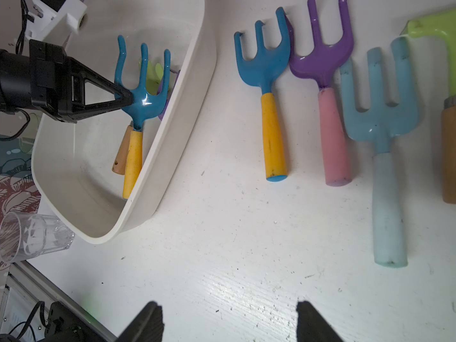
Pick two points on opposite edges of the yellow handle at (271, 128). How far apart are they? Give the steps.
Actual size: about 10.4 cm
Edge pixels: (268, 93), (277, 180)
Size in pixels = sqrt((277 - 268)^2 + (180 - 93)^2) = 87 px
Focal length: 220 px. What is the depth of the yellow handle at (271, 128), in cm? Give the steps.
Distance from the camera = focal length * actual size / size in pixels = 220 * 10.4 / 87 = 26.3 cm
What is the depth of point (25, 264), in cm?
49.6
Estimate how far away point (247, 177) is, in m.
0.286
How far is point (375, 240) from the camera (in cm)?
21.0
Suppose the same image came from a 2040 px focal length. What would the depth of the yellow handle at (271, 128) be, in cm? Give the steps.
Distance from the camera = focal length * actual size / size in pixels = 2040 * 10.4 / 87 = 243.9 cm
